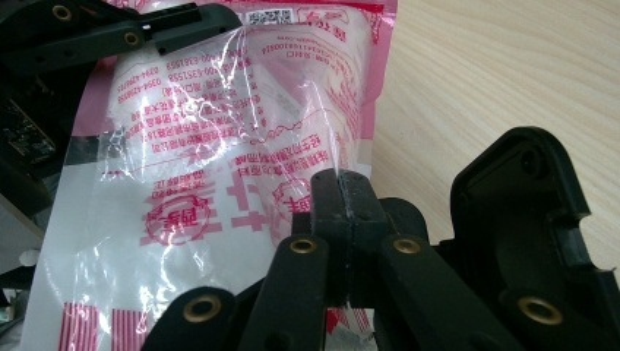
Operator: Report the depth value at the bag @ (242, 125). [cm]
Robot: Around 11.9 centimeters.
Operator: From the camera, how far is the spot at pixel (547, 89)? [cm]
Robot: Around 24.1 centimeters.
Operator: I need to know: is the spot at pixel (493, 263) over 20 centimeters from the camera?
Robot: No.
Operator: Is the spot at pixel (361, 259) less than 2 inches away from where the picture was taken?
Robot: No.
